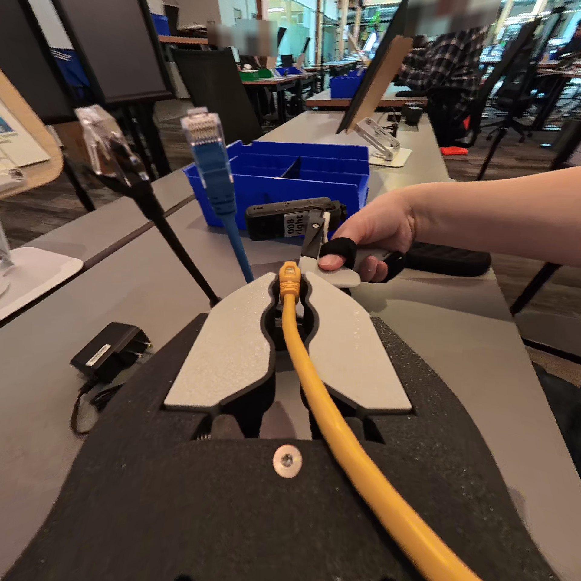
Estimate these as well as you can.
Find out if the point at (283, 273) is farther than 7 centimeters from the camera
yes
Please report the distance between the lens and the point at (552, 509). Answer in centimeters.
16.6 centimeters
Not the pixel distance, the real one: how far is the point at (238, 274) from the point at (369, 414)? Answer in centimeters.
31.6 centimeters
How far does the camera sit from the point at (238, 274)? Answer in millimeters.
359 millimeters
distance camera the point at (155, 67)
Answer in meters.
0.766 meters
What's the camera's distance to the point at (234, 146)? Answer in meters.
0.516 meters
